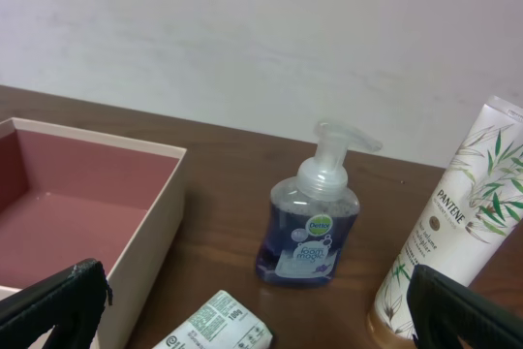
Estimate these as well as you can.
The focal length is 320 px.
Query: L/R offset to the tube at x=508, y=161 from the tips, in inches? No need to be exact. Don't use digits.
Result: six inches right
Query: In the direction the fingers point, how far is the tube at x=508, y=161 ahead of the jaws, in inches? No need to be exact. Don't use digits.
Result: four inches
